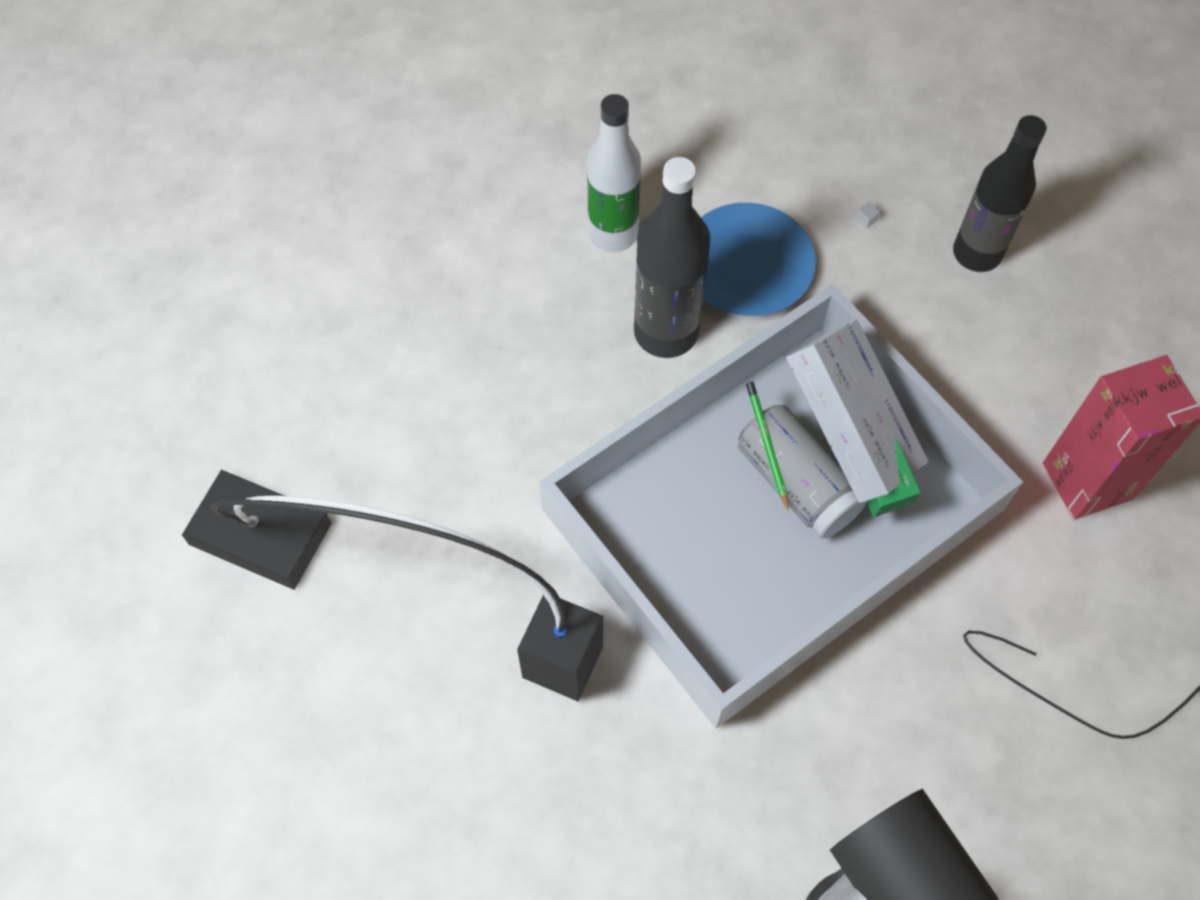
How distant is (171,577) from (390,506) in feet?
0.790

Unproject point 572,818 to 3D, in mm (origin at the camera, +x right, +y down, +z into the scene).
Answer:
(-27, 362, 1373)

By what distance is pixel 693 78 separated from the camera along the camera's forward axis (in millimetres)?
1767

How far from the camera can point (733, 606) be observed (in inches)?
57.60

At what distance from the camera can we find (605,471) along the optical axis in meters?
1.515

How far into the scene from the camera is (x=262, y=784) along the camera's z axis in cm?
138.7

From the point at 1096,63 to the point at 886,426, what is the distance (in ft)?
2.179

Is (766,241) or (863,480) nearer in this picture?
(863,480)

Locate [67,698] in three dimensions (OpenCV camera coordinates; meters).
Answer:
(-0.543, 0.253, 1.425)

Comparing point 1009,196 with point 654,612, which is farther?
point 1009,196

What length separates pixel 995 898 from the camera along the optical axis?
86.7 centimetres

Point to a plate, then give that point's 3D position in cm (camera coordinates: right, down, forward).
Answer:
(756,259), at (18.4, -22.4, 164.6)

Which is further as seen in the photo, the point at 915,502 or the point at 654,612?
the point at 915,502

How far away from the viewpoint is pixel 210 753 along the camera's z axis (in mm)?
1401

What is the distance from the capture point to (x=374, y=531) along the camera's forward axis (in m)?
1.503

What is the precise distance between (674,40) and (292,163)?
51.0 cm

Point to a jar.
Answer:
[802,472]

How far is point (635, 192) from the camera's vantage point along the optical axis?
1568 mm

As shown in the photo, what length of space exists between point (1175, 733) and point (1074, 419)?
331 millimetres
